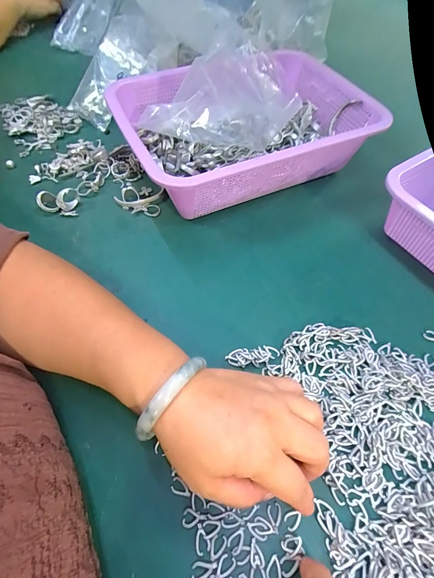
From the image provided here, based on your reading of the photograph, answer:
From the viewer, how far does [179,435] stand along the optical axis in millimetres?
182

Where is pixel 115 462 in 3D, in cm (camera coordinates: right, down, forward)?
(-7.7, 13.2, 22.8)

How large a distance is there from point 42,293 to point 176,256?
14.8 centimetres

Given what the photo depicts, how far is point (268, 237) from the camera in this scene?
0.35 meters

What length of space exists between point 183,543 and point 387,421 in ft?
0.58

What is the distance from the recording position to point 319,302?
31.0 centimetres

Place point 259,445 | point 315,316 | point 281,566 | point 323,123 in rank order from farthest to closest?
point 323,123, point 315,316, point 281,566, point 259,445

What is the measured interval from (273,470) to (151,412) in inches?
3.15

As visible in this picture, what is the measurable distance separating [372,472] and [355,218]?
276 millimetres

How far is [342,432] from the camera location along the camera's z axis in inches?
9.47

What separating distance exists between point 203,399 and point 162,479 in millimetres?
84

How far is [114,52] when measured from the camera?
18.15 inches

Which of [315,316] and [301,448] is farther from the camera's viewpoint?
[315,316]

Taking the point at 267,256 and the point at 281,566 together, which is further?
the point at 267,256

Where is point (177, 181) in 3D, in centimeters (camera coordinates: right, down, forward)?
(-3.7, -10.0, 28.0)

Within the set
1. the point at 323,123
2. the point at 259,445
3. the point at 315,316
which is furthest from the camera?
the point at 323,123

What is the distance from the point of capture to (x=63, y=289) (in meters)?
0.23

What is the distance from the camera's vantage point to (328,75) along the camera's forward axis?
423mm

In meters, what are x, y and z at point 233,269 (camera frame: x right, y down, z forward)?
(0.018, -0.022, 0.329)

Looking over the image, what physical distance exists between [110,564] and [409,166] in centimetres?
43.8

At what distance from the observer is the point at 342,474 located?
22.5 centimetres

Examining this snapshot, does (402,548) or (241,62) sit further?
(241,62)

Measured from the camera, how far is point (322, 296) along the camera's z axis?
313 millimetres
